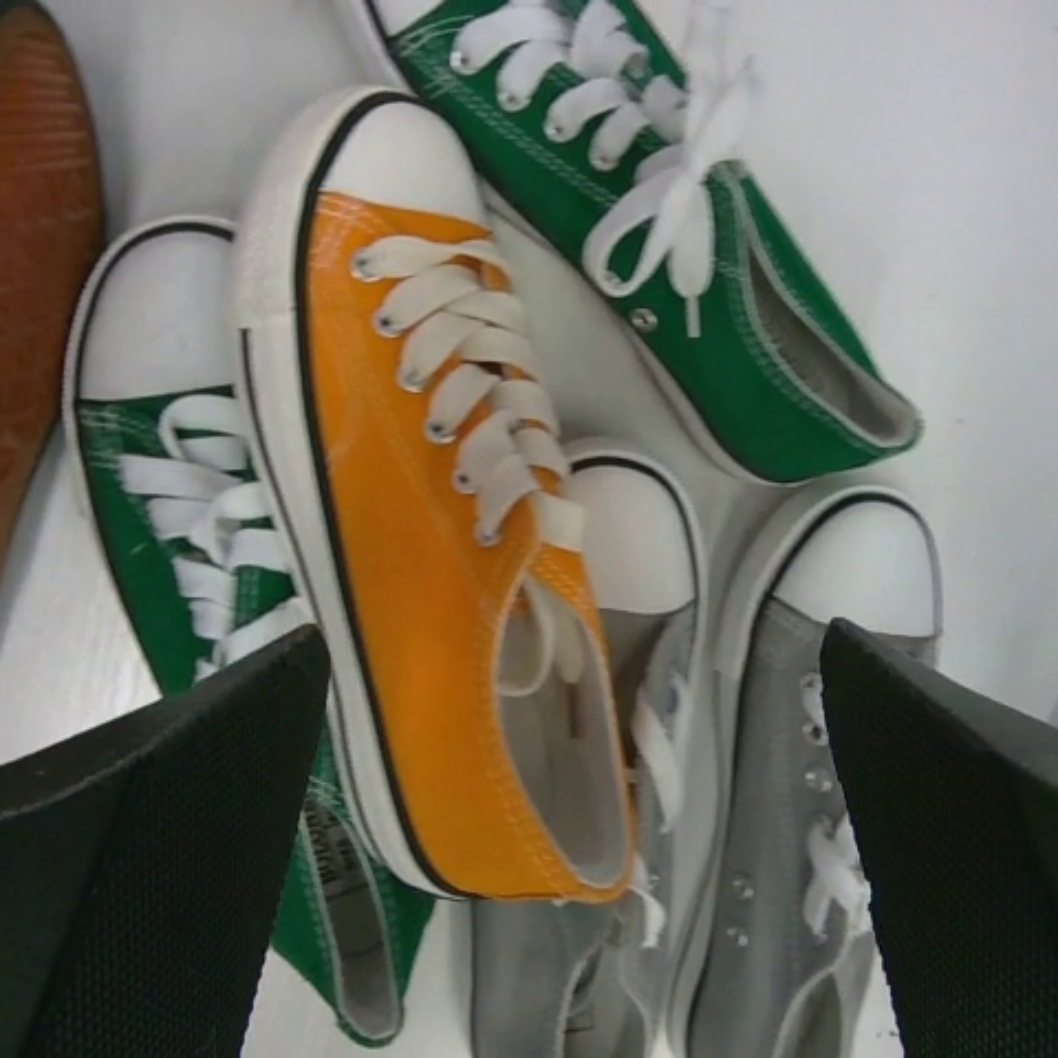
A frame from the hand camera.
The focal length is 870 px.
So if the orange shoe at x=411, y=457 were to go to where the green shoe at x=155, y=419 is, what's that move in the camera's left/right, up/down and forward/back? In m, please.
=> 0.078 meters left, 0.012 meters up, 0.015 meters forward.
What horizontal direction, left or right, takes the grey shoe at x=781, y=953 to the orange shoe at x=411, y=457 in this picture?
=> Left.
which way does the orange shoe at x=411, y=457 move in the image to get to the grey shoe at x=781, y=953, up or down?
=> Down.
